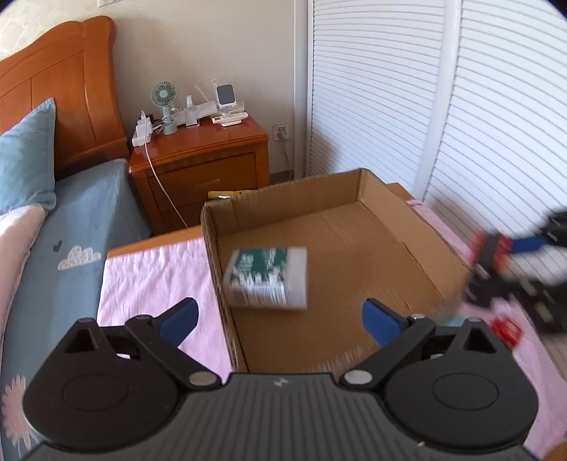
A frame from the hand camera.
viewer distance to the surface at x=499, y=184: 0.400 m
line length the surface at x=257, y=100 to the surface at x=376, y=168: 0.638 m
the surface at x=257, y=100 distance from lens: 1.105 m
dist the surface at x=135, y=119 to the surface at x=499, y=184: 1.231 m
